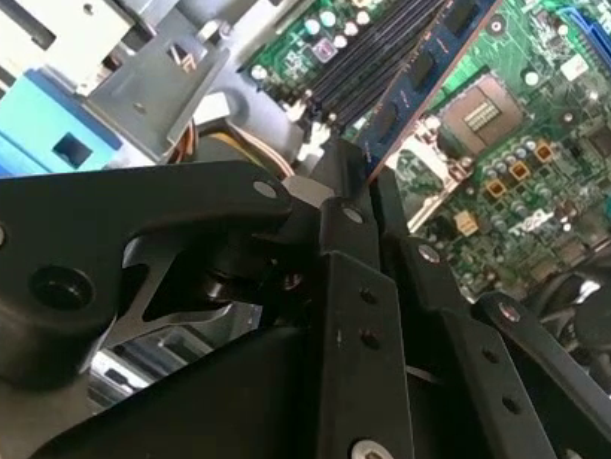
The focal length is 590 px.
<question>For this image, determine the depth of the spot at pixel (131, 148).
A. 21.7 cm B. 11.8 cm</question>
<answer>A. 21.7 cm</answer>
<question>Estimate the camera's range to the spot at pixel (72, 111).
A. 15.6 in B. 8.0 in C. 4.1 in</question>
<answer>B. 8.0 in</answer>
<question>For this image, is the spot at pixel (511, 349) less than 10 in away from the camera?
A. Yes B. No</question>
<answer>A. Yes</answer>
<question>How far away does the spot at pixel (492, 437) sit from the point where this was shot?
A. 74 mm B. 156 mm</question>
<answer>A. 74 mm</answer>
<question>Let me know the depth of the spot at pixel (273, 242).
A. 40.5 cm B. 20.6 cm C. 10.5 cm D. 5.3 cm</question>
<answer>C. 10.5 cm</answer>
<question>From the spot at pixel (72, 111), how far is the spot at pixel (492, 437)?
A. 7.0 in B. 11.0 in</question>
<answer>A. 7.0 in</answer>
